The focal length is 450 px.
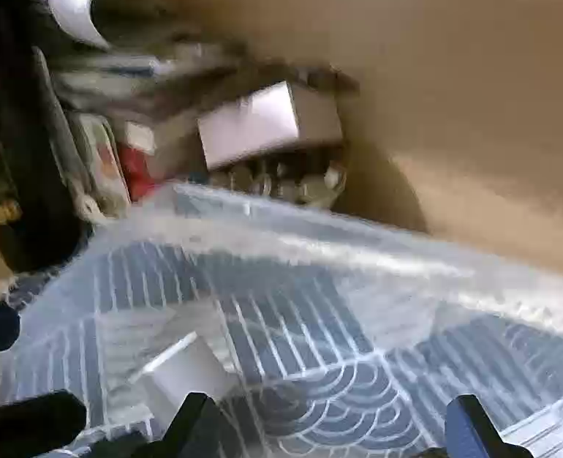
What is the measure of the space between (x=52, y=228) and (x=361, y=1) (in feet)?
0.87

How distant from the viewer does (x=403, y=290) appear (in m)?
0.26

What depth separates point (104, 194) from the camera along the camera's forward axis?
12.55 inches

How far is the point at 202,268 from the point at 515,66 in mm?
232

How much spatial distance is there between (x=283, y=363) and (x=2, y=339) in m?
0.14

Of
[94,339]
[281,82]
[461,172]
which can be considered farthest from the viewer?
[461,172]

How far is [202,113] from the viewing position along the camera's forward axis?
0.29m

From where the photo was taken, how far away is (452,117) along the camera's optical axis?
10.92 inches

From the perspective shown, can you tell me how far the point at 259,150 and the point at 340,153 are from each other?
6.6cm

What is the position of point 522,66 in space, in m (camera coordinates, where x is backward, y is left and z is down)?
(-0.235, -0.142, -0.104)

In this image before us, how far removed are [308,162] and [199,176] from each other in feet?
0.24

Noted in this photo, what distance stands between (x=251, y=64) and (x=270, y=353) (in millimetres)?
212

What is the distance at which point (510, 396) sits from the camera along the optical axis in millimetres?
199

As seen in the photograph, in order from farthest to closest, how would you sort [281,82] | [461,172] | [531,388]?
[461,172] > [281,82] > [531,388]

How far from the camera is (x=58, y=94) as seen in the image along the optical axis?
27.0 centimetres

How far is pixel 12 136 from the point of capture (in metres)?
0.26

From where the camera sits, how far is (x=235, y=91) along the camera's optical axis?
269 millimetres

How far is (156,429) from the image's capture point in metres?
0.19

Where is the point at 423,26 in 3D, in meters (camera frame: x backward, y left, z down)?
(-0.257, -0.086, -0.131)

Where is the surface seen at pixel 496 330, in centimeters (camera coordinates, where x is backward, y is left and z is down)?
(-23.5, -12.4, 5.6)

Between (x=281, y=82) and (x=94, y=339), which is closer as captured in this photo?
(x=94, y=339)

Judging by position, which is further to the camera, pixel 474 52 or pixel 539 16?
pixel 474 52
